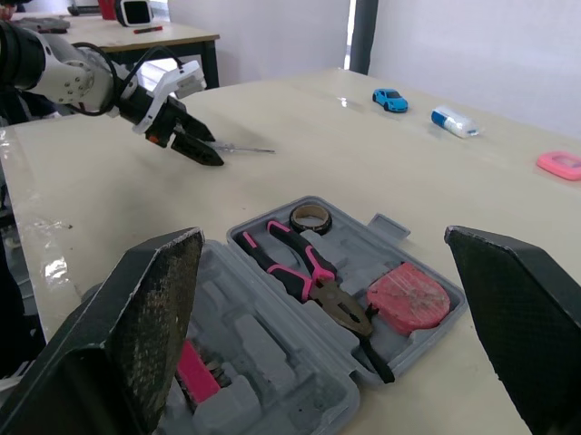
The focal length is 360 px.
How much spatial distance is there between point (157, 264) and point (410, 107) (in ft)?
2.322

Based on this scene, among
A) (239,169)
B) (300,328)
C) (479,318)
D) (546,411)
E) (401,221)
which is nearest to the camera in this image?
(546,411)

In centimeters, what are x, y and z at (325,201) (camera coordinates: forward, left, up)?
(38.7, -3.8, 1.5)

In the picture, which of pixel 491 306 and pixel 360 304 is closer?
pixel 491 306

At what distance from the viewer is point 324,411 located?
212 millimetres

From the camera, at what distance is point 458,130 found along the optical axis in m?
0.573

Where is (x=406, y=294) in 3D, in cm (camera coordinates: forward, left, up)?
(28.3, -9.2, -6.4)

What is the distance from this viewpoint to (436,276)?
0.302m

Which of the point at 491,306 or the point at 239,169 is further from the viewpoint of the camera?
the point at 239,169

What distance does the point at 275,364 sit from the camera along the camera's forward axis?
23.9 cm

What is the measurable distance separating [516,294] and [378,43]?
0.983m

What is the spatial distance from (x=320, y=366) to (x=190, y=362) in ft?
0.283

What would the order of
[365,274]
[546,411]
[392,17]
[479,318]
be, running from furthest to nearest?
[392,17] → [365,274] → [479,318] → [546,411]

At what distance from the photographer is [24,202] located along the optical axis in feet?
1.413

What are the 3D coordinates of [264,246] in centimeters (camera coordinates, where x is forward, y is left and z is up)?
(34.0, 2.5, -3.0)

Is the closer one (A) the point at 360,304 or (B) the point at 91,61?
(A) the point at 360,304

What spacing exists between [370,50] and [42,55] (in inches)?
30.96

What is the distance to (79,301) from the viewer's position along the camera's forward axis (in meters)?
0.305

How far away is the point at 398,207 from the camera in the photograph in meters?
0.407

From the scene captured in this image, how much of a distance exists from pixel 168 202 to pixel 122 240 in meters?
0.071

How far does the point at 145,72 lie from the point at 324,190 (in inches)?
10.66

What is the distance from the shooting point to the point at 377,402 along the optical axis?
0.226m

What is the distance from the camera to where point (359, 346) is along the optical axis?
0.251 meters
